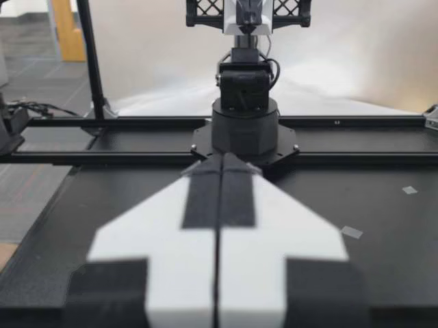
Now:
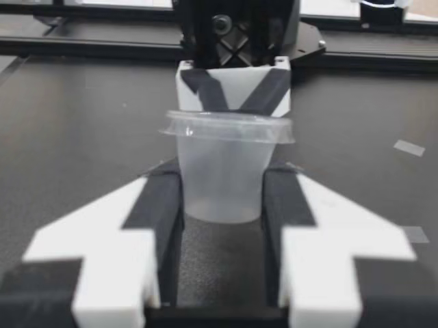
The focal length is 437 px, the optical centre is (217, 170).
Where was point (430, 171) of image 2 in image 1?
[361, 250]
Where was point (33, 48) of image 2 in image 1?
[84, 159]
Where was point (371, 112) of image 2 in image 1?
[329, 202]
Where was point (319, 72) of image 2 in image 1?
[295, 169]
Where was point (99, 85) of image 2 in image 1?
[133, 189]
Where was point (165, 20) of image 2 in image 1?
[180, 126]
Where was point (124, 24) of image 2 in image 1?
[150, 131]
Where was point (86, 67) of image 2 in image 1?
[123, 174]
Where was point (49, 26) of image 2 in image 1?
[93, 137]
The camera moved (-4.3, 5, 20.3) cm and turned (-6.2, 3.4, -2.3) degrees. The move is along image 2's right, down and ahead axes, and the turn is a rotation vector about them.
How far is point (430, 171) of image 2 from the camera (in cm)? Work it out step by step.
Same point in image 1: (361, 250)
Lens distortion: small
Without the rotation = (361, 250) rotated by (6.2, -3.4, 2.3) degrees = (329, 206)
Shift in x = 329 − 430 = -101 px
Pixels from centre = 329 − 217 = 112 px
Depth = (focal length × move right − pixels from centre × move ahead) ÷ shift = (437 × (-4.3) − 112 × 20.3) ÷ (-101) = (-1879.1 − 2273.6) ÷ (-101) = -4152.7 ÷ (-101) = 41.1 cm
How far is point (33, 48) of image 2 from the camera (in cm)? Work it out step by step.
Same point in image 1: (84, 159)
Lens distortion: small
Without the rotation = (84, 159) rotated by (6.2, -3.4, 2.3) degrees = (55, 105)
Shift in y = 105 − 48 = 57 px
Pixels from centre = 105 − 170 = -65 px
Depth = (focal length × move down − pixels from centre × move ahead) ÷ shift = (437 × 5 − (-65) × 20.3) ÷ 57 = (2185 − (-1319.5)) ÷ 57 = 3504.5 ÷ 57 = 61.5 cm
